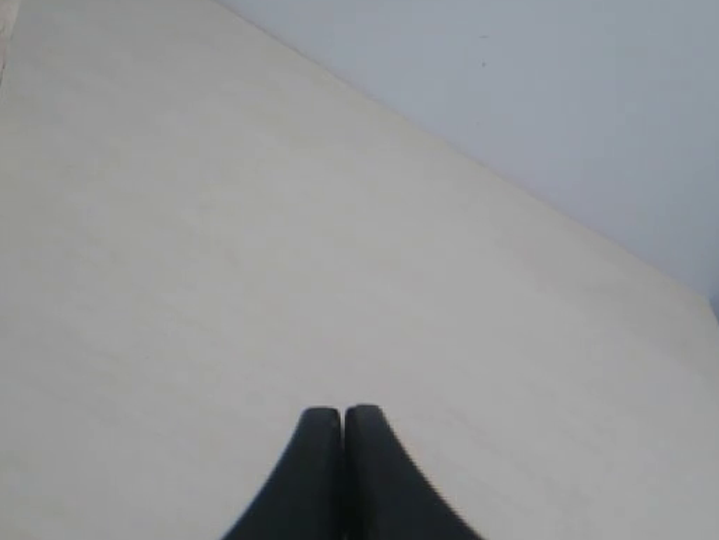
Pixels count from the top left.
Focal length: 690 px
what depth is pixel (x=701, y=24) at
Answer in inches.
21.9 inches
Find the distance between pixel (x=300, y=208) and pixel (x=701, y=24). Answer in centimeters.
35.5 centimeters
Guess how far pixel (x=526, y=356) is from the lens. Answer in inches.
18.8 inches
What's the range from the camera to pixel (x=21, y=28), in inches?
17.1 inches
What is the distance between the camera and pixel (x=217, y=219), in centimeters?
40.7 centimeters
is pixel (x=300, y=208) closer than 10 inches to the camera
No
